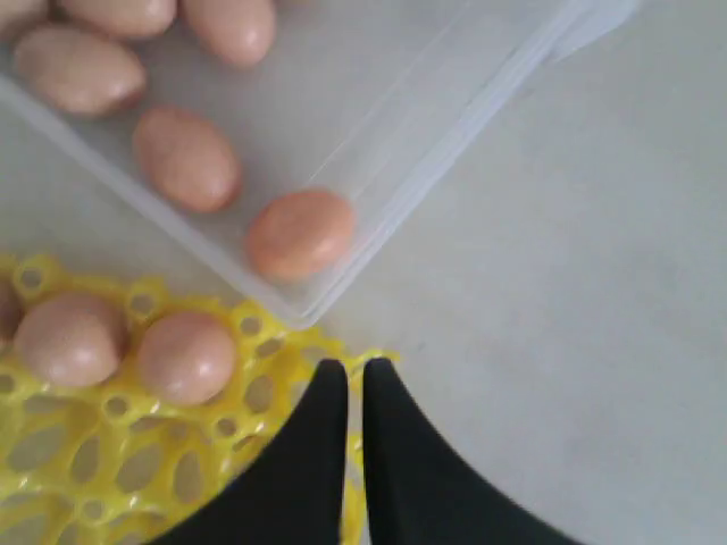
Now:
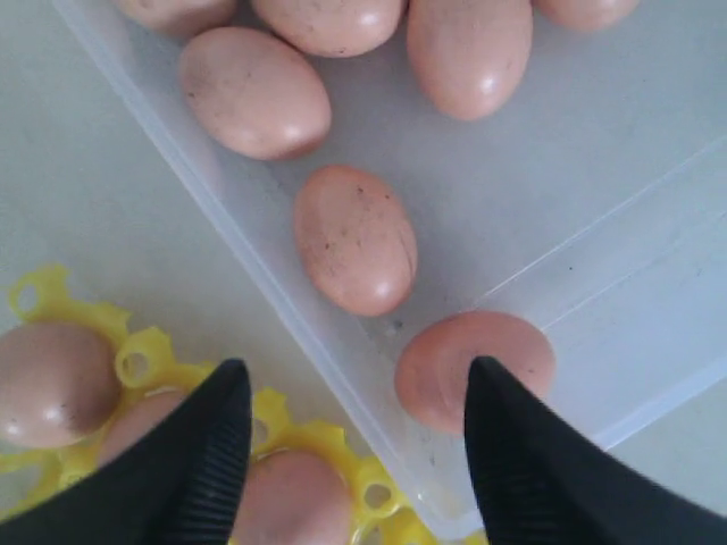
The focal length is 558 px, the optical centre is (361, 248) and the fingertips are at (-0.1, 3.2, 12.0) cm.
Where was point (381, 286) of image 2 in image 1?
[213, 183]
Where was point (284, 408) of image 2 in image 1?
[163, 287]
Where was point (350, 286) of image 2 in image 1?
[189, 186]
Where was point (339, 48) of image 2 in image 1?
[138, 30]
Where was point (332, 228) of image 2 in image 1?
[164, 147]
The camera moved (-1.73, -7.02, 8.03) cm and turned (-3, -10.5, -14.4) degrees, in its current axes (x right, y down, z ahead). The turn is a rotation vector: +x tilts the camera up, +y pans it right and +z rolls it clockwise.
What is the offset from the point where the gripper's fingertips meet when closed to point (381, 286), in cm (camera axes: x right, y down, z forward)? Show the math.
Same point in image 1: (213, 183)
Lens distortion: small
With the camera's turn undone = (213, 183) rotated by (3, 10.5, 14.4) degrees = (340, 134)
Parallax in y = 134 - 286 = -152 px
Pixels from centre = 134 - 248 = -114 px
Depth = (focal length * move down - pixels from centre * move ahead) / parallax = (558 * (-7.02) - (-114) * 8.03) / (-152) = (-3917.16 - (-915.42)) / (-152) = -3001.74 / (-152) = 19.7 cm
Right of the camera = (x - centre x) * depth / focal length = (381 - 361) * 19.7 / 558 = 0.7 cm
Down from the camera = (y - centre y) * depth / focal length = (286 - 248) * 19.7 / 558 = 1.3 cm
Offset = (right, down, depth) - fingertips = (0.7, 1.3, 19.7) - (-0.1, 3.2, 12.0) = (0.8, -1.9, 7.7) cm
Between the fingers? no
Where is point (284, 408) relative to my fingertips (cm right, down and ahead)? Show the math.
Same point in image 1: (163, 287)
Lens distortion: small
With the camera's turn undone = (163, 287) rotated by (3, 10.5, 14.4) degrees = (272, 221)
Parallax in y = 221 - 408 = -187 px
Pixels from centre = 221 - 248 = -27 px
Depth = (focal length * move down - pixels from centre * move ahead) / parallax = (558 * (-7.02) - (-27) * 8.03) / (-187) = (-3917.16 - (-216.81)) / (-187) = -3700.35 / (-187) = 19.8 cm
Right of the camera = (x - centre x) * depth / focal length = (284 - 361) * 19.8 / 558 = -2.7 cm
Down from the camera = (y - centre y) * depth / focal length = (408 - 248) * 19.8 / 558 = 5.7 cm
Offset = (right, down, depth) - fingertips = (-2.7, 5.7, 19.8) - (-0.1, 3.2, 12.0) = (-2.6, 2.5, 7.8) cm
Between the fingers? no
